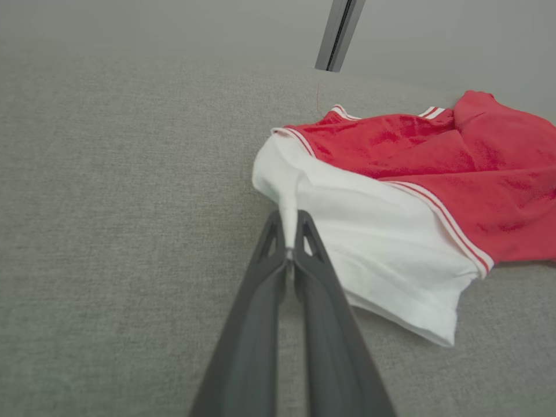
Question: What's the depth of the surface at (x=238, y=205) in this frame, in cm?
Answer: 18.1 centimeters.

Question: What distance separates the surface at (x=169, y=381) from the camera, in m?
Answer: 0.123 meters.

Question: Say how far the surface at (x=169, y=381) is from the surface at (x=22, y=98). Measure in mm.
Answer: 237 millimeters.

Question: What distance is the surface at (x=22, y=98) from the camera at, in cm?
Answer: 21.9 centimeters.

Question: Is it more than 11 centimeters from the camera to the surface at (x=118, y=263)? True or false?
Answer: True.

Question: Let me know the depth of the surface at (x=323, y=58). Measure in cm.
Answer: 63.4 centimeters.

